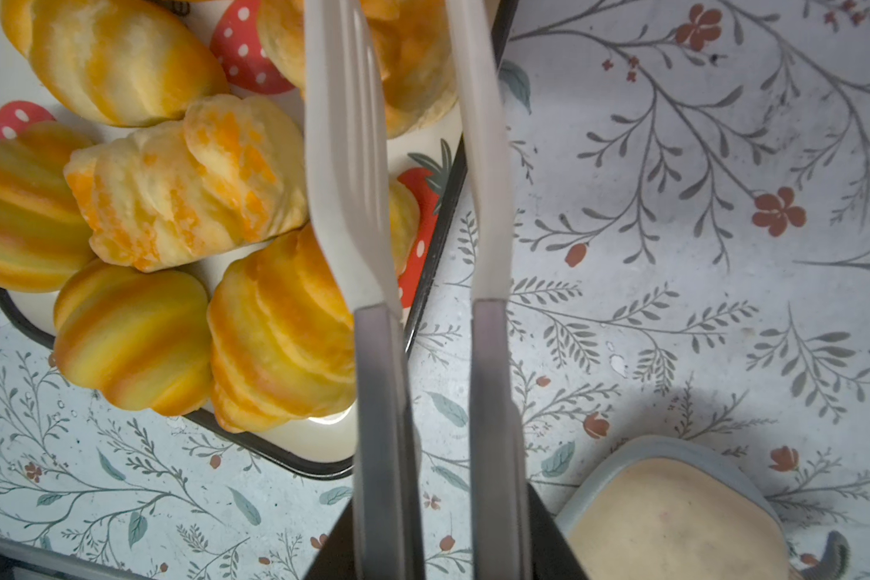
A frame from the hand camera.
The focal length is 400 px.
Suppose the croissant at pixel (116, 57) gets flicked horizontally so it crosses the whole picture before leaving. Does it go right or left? right
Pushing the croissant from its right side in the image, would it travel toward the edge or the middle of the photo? the edge
